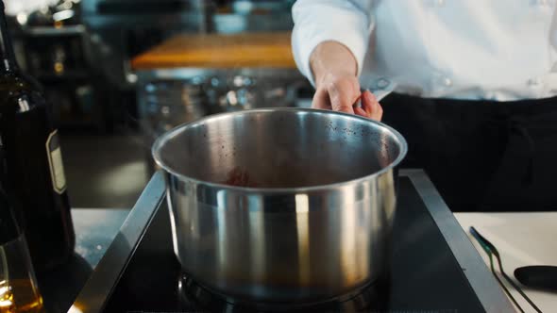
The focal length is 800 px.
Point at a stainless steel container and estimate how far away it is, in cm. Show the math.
Position in the image: (285, 205)
Endpoints: (168, 199), (393, 205)
Apparent size = √((393 - 168)² + (205 - 199)²) = 225 px
Real size ≈ 19.1 cm
Depth = focal length · real size / apparent size = 800 · 19.1 / 225 = 67.9 cm
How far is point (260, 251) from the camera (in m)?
0.652
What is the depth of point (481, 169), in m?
1.153
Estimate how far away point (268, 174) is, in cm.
85.2
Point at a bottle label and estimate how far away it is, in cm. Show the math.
Position in the image: (56, 163)
Endpoints: (52, 132), (60, 193)
Apparent size = √((60 - 52)² + (193 - 132)²) = 62 px
Real size ≈ 6.4 cm
Depth = focal length · real size / apparent size = 800 · 6.4 / 62 = 82.6 cm
